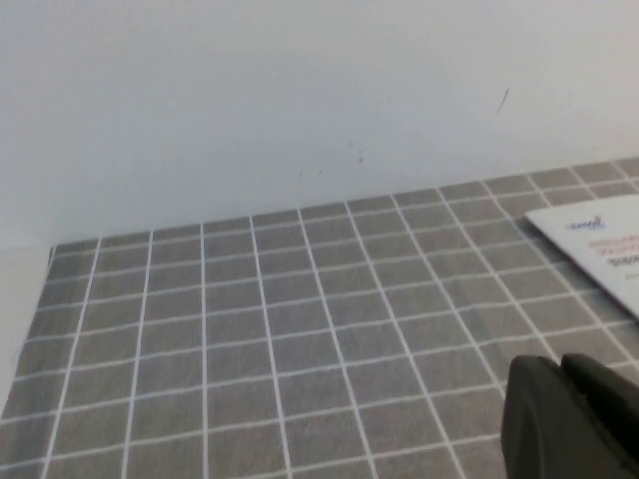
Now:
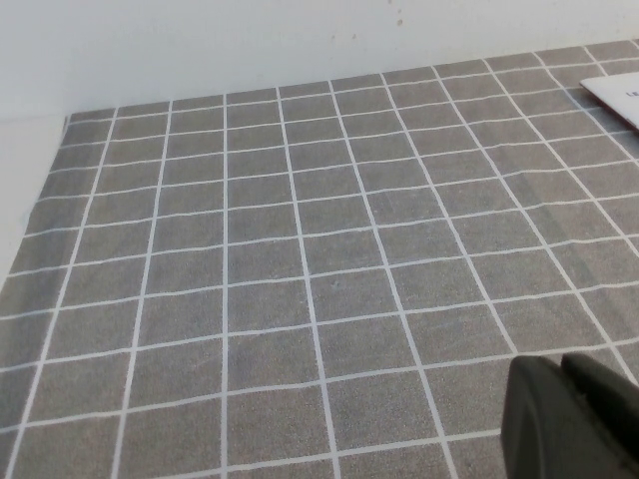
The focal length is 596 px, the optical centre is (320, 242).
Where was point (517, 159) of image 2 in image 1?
[468, 293]
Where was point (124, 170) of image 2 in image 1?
[107, 305]
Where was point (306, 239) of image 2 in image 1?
[277, 381]
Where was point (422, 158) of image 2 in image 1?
[384, 291]
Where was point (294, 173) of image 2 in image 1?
[266, 307]
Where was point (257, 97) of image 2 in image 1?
[232, 225]
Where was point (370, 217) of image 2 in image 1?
[337, 355]
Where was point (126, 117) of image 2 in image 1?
[109, 248]
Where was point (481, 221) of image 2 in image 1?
[437, 359]
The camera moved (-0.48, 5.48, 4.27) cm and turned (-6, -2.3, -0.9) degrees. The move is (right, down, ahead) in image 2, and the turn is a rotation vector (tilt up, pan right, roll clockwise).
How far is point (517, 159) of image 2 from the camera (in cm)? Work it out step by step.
In image 1: (468, 293)
Lens distortion: small
Without the rotation = (468, 293) rotated by (6, 2.3, 0.9) degrees = (493, 233)
Disparity in y = 233 - 159 = 74 px
Pixels from centre = 233 - 242 = -9 px
Depth = (focal length * move down - pixels from centre * move ahead) / disparity = (596 * 5.48 - (-9) * 4.27) / 74 = (3266.08 - (-38.43)) / 74 = 3304.51 / 74 = 44.7 cm
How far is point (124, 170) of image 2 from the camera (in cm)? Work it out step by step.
In image 1: (107, 305)
Lens distortion: small
Without the rotation = (107, 305) rotated by (6, 2.3, 0.9) degrees = (134, 239)
Disparity in y = 239 - 170 = 69 px
Pixels from centre = 239 - 242 = -3 px
Depth = (focal length * move down - pixels from centre * move ahead) / disparity = (596 * 5.48 - (-3) * 4.27) / 69 = (3266.08 - (-12.81)) / 69 = 3278.89 / 69 = 47.5 cm
